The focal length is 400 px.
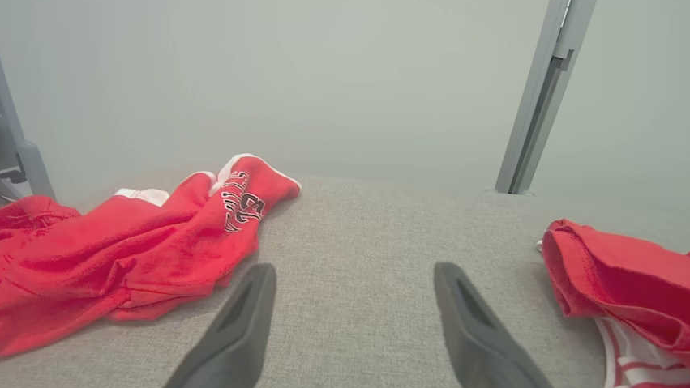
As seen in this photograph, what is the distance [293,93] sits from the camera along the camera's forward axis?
29.61 inches

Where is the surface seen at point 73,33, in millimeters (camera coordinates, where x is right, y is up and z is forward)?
(-474, 279, 743)

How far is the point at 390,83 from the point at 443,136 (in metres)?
0.138

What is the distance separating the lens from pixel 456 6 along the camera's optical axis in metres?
0.669

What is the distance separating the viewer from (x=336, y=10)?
0.690 meters

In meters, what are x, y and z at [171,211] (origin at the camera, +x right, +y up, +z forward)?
(-0.116, -0.012, 0.272)

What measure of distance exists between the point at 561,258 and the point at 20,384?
0.328 m

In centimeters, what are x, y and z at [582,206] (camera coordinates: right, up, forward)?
(27.3, -1.3, 44.6)

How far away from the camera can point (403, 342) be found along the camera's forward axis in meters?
0.231

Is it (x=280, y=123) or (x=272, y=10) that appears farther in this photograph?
(x=280, y=123)

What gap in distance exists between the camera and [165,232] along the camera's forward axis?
0.844 ft

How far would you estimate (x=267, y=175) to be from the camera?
36.1 centimetres

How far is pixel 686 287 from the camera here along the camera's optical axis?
19.8 cm

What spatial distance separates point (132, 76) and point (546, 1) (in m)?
0.720

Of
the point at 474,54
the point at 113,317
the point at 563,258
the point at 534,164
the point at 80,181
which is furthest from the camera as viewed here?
the point at 80,181

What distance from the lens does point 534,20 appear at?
26.21 inches

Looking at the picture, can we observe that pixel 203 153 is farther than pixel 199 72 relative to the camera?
Yes

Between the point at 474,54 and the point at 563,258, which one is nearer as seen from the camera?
the point at 563,258

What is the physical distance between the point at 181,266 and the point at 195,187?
0.086m

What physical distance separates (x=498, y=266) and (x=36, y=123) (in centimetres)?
92.1

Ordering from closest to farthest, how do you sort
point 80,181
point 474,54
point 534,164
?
1. point 474,54
2. point 534,164
3. point 80,181

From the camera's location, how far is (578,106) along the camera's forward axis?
71.8 cm

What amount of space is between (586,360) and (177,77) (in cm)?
76.4
